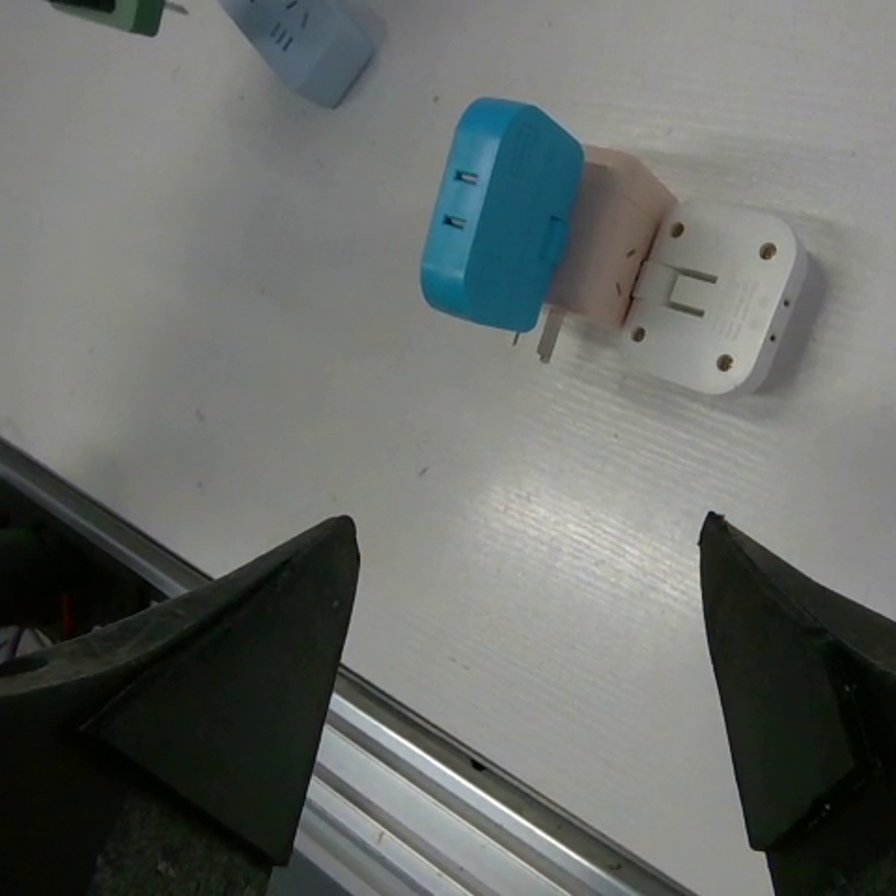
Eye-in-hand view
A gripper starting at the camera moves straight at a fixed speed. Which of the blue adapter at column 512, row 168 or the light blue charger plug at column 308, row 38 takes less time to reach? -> The blue adapter
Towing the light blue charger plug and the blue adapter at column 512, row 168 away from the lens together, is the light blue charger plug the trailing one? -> No
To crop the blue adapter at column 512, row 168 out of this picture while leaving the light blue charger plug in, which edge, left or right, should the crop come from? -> Right
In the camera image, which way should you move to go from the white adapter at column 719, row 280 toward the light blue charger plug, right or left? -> Left
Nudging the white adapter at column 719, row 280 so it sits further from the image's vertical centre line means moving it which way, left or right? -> Right
